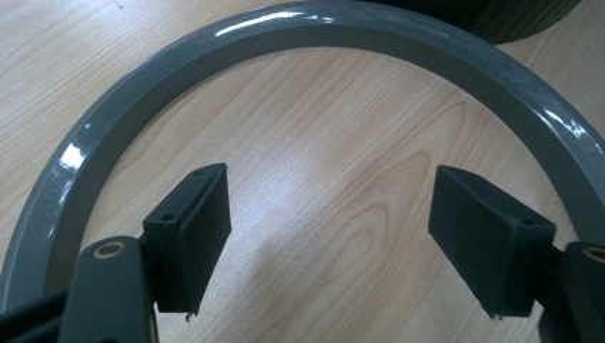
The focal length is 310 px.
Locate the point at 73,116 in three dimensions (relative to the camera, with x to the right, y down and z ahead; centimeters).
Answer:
(-12.6, -3.0, 17.0)

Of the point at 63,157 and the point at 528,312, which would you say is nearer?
the point at 528,312

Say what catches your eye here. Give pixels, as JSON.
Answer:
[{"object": "ring", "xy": [300, 23]}]

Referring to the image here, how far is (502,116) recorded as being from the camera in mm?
164

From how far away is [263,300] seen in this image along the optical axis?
132 millimetres

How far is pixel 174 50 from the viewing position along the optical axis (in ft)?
0.538

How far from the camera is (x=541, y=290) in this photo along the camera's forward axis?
0.227 feet

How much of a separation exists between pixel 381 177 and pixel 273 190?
0.177 feet

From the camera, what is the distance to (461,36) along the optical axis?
0.537 ft

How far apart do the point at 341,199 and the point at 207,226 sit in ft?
0.261

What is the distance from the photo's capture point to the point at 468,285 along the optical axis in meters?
0.085

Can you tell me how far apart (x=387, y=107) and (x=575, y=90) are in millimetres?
108

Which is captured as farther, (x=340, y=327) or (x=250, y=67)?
(x=250, y=67)

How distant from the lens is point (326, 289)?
5.27 inches

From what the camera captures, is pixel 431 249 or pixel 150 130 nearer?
pixel 431 249

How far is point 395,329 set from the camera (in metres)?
0.127

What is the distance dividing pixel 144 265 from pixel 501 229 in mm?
81

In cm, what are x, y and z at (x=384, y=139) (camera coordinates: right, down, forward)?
(4.4, -1.6, 16.2)
